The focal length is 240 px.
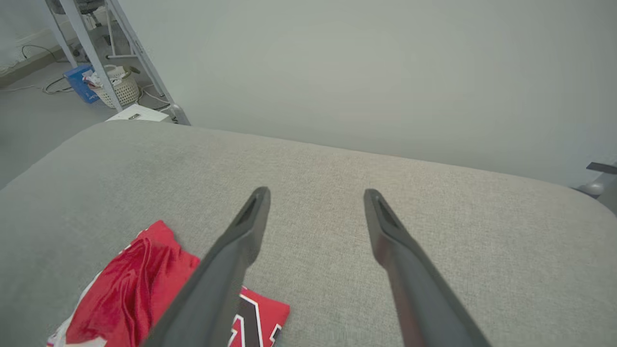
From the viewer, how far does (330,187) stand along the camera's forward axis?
0.362 metres

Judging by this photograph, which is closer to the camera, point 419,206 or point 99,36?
point 419,206

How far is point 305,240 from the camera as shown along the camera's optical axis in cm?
30.1

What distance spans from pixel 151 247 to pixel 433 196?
368 mm

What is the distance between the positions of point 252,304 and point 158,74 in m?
0.820

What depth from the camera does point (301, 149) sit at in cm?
44.2

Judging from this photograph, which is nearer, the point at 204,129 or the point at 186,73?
the point at 204,129

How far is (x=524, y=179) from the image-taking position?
36.6cm

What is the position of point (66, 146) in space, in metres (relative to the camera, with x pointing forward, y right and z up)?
(0.536, -0.566, 0.062)

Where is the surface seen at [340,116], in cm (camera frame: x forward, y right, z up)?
(59.8, 8.5, 14.3)

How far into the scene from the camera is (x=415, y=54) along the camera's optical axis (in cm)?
42.7

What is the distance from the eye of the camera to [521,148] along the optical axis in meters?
0.473

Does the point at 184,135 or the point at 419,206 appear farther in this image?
the point at 184,135

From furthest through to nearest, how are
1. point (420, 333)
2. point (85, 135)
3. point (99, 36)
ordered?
point (99, 36)
point (85, 135)
point (420, 333)

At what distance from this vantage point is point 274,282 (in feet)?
0.883

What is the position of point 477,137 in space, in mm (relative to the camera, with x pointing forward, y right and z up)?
(494, 362, 76)

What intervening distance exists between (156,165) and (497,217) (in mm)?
548

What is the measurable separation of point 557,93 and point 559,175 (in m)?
0.208

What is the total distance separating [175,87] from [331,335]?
0.845 metres

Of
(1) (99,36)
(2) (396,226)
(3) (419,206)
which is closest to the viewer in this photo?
(2) (396,226)

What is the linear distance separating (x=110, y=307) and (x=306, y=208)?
0.242m

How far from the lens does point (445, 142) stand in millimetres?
535

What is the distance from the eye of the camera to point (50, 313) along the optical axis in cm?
27.4
